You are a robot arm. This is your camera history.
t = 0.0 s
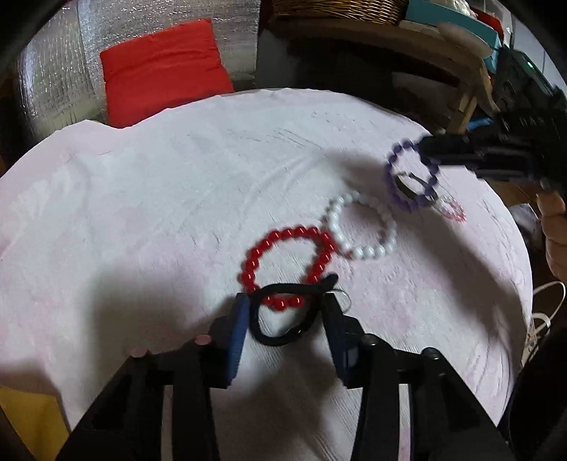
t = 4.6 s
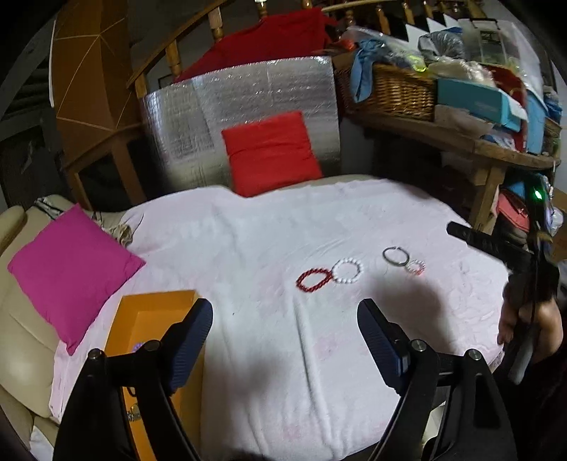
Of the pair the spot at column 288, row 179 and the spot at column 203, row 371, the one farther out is the spot at column 288, row 179.
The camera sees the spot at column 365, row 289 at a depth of 38 centimeters.
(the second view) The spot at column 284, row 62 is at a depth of 80 centimeters.
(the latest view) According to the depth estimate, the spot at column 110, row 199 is 85 centimeters from the camera.
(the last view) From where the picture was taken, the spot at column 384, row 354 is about 8 centimeters away.
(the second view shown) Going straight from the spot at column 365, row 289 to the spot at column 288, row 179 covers 67 centimeters.
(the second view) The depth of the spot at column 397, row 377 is 6 centimeters.
